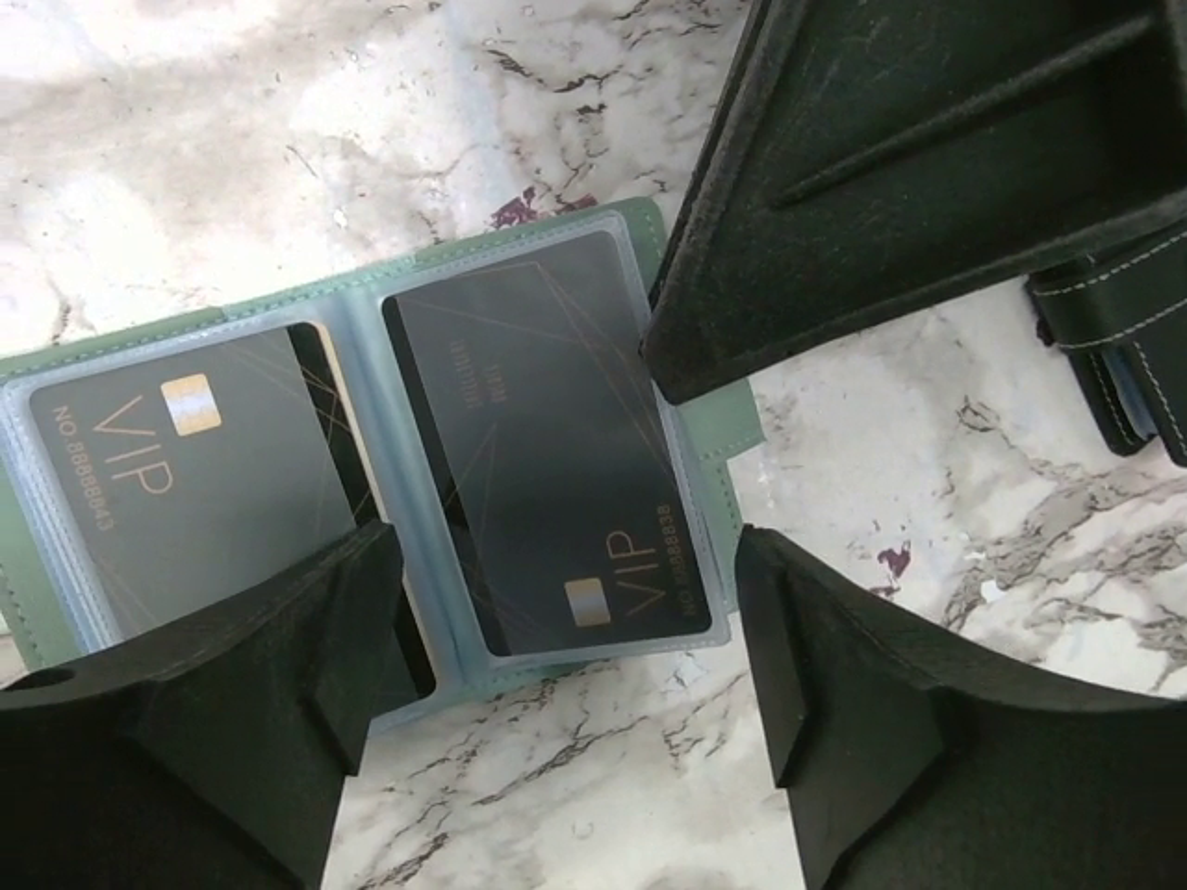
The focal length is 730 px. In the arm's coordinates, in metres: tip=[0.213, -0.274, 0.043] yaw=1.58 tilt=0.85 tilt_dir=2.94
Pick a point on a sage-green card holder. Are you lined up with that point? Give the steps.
Sage-green card holder: pixel (727, 432)
Spot straight below the gripper: (559, 539)
Gap right in the image ≈ 0.044 m
Gap up in the image ≈ 0.023 m
Image right, in the arm's axes = (cos(yaw), sin(yaw)) = (cos(1.58), sin(1.58)) = (-0.009, 1.000)
Image up, in the arm's axes = (-sin(yaw), cos(yaw)) = (-1.000, -0.009)
Move = gap right * image right + gap up * image up = 0.044 * (-0.009, 1.000) + 0.023 * (-1.000, -0.009) = (-0.023, 0.044) m
Target = tip + move = (0.213, -0.274) + (-0.023, 0.044) = (0.190, -0.230) m
Distance to move = sqrt((-0.023)^2 + 0.044^2) = 0.050 m
Lined up (within 0.02 m)? 0.050 >= 0.02, so no
